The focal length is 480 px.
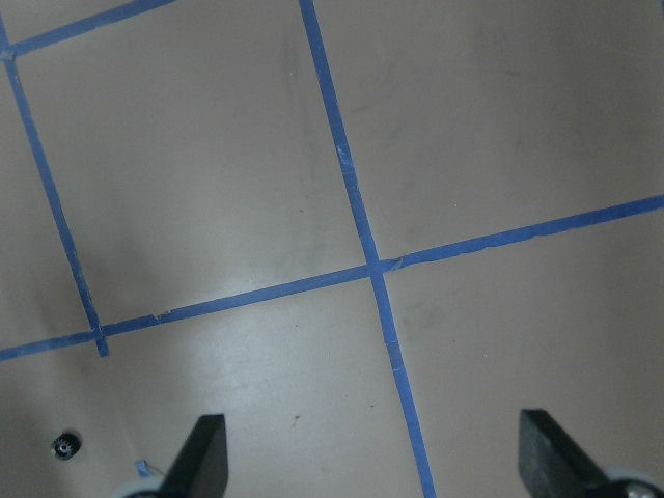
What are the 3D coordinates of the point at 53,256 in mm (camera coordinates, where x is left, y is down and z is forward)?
(238, 7, 408)

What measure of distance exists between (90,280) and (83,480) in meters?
0.193

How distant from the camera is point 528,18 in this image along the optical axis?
0.335 meters

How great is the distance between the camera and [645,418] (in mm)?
373

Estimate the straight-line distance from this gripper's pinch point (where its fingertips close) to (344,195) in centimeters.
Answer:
23.3

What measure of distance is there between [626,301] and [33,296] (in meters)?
0.482

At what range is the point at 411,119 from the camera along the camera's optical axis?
356 millimetres

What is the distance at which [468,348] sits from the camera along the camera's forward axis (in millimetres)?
380

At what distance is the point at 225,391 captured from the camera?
1.349 feet

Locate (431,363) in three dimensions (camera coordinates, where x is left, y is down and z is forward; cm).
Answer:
(-7.7, 9.2, 38.6)

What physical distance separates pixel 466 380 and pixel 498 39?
0.840 ft

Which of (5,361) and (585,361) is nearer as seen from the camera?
(585,361)

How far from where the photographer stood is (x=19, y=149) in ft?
1.297

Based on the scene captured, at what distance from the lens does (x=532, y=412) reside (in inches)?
5.51

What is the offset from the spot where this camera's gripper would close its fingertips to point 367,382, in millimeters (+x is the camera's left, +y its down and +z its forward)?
(-16, 51, 234)

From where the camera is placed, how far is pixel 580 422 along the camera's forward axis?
380 millimetres

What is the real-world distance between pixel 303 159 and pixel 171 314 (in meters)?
0.171

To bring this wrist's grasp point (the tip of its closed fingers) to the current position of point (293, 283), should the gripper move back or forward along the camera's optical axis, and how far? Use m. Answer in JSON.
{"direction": "forward", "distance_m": 0.228}

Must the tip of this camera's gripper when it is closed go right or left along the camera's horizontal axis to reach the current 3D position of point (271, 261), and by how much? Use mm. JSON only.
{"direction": "left", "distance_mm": 62}

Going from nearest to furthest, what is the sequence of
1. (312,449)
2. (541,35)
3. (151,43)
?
(541,35) < (151,43) < (312,449)

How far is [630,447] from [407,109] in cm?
31.7

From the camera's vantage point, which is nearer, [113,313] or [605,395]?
[605,395]

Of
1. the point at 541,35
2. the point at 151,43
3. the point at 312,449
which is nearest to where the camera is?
the point at 541,35

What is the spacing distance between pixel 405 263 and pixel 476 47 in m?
0.164

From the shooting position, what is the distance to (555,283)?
1.193ft

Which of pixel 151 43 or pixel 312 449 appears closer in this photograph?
pixel 151 43

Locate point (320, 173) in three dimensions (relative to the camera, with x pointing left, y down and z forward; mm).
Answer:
(11, -58, 370)
